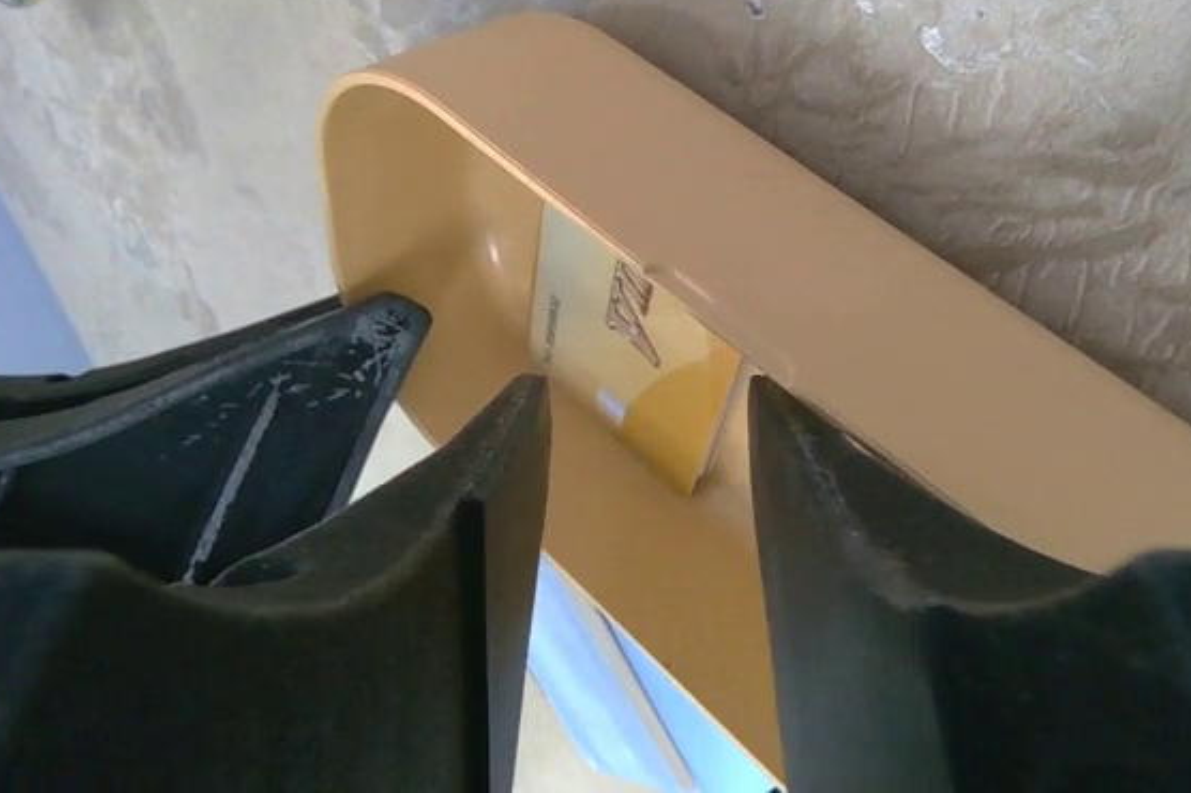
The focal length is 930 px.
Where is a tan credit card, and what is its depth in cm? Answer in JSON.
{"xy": [630, 354], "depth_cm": 20.5}
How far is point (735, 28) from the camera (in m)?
0.16
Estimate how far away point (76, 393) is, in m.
0.20
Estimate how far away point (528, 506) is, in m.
0.12
